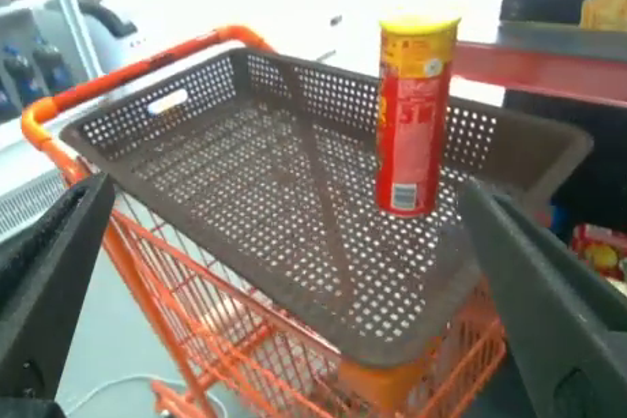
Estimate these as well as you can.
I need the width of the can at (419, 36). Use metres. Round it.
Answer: 0.06 m.
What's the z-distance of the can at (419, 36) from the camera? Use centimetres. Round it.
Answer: 36 cm.
